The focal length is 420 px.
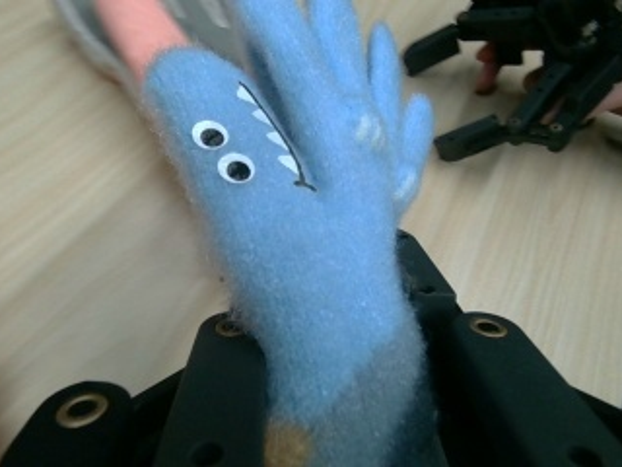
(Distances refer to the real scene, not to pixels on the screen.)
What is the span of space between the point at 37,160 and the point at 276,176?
7.66 inches

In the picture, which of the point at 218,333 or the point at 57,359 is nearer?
the point at 218,333

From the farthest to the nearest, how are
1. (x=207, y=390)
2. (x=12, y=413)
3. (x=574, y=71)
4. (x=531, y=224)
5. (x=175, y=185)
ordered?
1. (x=531, y=224)
2. (x=574, y=71)
3. (x=175, y=185)
4. (x=12, y=413)
5. (x=207, y=390)

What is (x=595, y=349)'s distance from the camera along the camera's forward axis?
247 millimetres

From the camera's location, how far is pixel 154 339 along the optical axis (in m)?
0.186

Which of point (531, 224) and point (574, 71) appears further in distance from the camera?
point (531, 224)

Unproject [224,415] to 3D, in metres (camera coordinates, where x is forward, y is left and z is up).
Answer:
(0.055, 0.012, -0.024)

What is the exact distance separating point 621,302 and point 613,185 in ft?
0.340

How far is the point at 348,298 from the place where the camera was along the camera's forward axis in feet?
0.244

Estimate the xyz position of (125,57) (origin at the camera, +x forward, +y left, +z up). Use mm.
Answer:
(208, 94, 89)

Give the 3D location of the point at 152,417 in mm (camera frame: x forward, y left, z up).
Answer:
(67, 26, -30)

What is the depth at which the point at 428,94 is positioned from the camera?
325mm

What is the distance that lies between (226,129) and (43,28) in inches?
10.29

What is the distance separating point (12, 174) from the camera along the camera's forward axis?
206 millimetres

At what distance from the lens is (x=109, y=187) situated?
217 mm

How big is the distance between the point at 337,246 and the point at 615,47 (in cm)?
25.4

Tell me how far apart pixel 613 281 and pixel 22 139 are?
1.193ft

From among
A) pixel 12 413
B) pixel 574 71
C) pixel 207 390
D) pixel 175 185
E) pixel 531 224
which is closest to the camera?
pixel 207 390

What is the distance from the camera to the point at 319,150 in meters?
0.083

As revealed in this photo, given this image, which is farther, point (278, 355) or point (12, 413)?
point (12, 413)

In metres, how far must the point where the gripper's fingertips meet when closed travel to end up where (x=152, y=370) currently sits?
0.114

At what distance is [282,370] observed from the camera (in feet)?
0.227

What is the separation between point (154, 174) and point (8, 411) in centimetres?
12.7

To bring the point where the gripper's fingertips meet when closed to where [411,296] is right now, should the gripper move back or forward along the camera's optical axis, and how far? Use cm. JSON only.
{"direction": "back", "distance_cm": 2.8}

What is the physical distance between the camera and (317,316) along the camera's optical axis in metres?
0.072

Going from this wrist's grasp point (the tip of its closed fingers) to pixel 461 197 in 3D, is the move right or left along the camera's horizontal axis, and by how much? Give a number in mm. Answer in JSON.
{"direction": "right", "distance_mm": 92}

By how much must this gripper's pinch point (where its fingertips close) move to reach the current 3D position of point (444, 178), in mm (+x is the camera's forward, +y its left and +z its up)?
(171, -82, 43)
